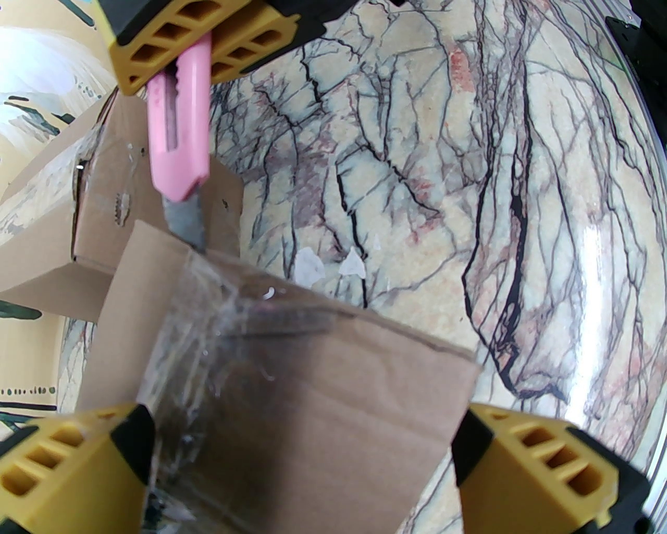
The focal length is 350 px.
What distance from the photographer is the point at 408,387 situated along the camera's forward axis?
7.1 cm

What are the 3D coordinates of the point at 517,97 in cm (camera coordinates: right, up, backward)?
(19.2, 14.2, -23.9)

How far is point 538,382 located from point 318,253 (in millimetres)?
199

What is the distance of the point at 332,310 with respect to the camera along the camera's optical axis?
0.271 ft

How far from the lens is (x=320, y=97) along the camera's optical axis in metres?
0.326

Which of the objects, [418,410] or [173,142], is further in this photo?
[173,142]

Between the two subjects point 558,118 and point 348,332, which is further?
point 558,118

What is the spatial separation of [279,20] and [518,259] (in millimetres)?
216

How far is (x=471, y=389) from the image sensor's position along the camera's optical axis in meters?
0.066

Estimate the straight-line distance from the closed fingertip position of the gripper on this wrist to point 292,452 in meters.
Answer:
0.016

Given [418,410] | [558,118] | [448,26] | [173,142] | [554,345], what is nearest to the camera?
[418,410]

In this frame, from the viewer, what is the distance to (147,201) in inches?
8.23

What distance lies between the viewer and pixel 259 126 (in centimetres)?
34.8

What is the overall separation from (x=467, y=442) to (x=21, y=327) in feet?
1.787

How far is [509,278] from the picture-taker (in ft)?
0.693

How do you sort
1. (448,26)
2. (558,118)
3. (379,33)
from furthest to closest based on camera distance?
(379,33) → (448,26) → (558,118)

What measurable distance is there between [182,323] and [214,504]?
57 mm

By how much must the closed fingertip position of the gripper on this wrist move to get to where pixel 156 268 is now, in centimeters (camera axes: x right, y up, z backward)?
(-4.5, 4.2, -2.0)

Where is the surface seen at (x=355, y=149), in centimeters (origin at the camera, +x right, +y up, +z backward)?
(4.6, 9.3, -29.2)

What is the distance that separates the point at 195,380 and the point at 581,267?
9.96 inches

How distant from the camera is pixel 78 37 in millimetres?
381

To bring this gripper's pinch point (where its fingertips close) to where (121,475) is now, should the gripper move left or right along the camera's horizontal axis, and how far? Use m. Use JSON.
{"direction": "left", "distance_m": 0.043}

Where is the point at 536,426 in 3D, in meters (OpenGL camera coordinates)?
(0.063, -0.046, -0.067)

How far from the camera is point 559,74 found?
0.734 ft

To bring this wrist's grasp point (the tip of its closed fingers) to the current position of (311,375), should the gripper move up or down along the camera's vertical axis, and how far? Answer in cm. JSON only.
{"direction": "up", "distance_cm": 1.7}

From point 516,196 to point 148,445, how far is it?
0.887 feet

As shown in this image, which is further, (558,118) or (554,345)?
(558,118)
